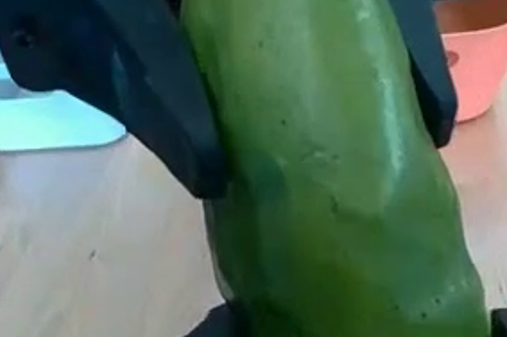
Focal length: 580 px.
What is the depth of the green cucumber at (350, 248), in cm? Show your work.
Physical size: about 4.2 cm
Edge pixels: (223, 285), (459, 217)
Apparent size = sqrt((459 - 223)^2 + (285 - 217)^2) = 246 px
Depth = focal length * physical size / apparent size = 580 * 4.2 / 246 = 9.9 cm
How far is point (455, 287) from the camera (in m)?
0.094
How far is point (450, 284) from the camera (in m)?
0.094
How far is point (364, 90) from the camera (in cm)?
9.0
